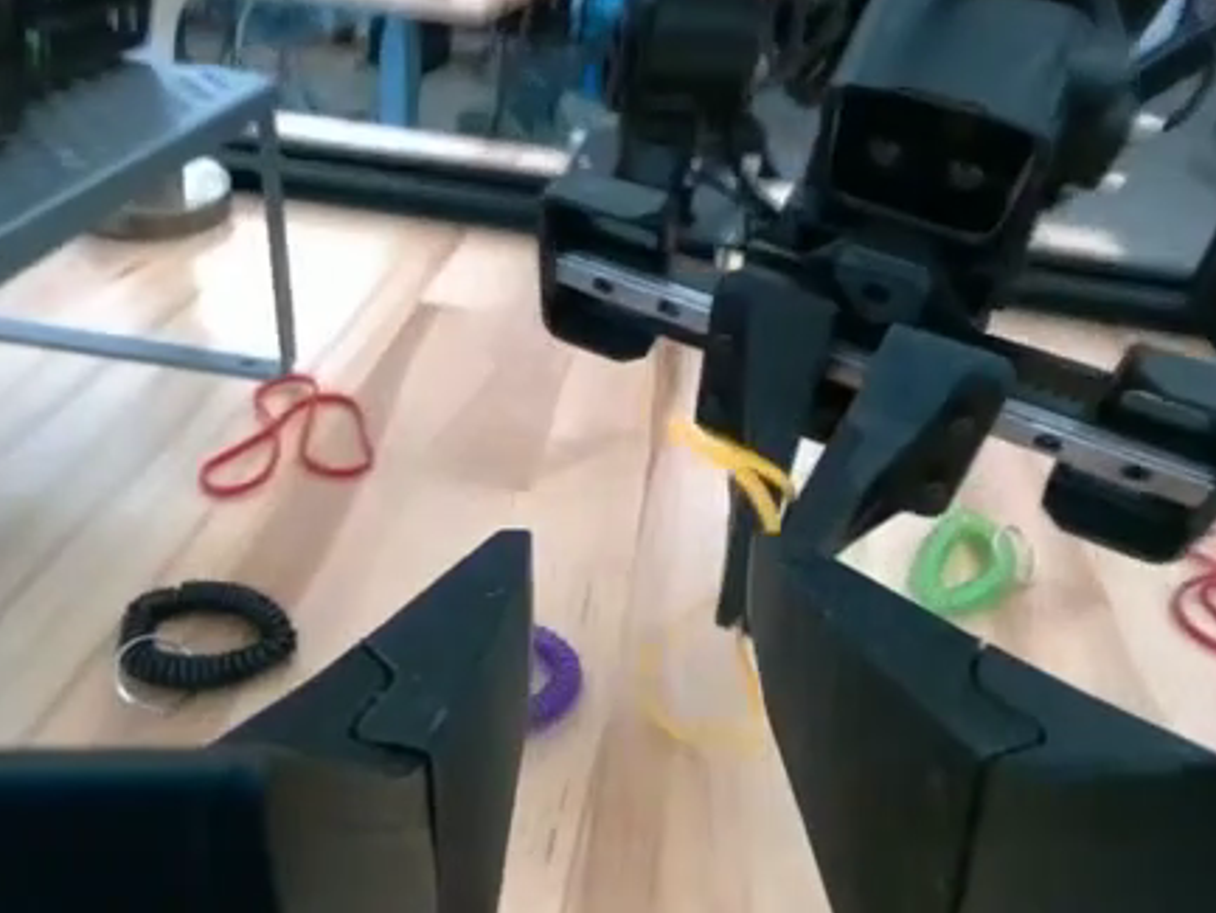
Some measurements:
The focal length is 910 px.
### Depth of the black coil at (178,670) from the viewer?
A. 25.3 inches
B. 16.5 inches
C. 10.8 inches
C. 10.8 inches

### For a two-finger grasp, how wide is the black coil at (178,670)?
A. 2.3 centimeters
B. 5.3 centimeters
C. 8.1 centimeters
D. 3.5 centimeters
B. 5.3 centimeters

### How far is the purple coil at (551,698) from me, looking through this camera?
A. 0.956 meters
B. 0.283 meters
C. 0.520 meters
B. 0.283 meters

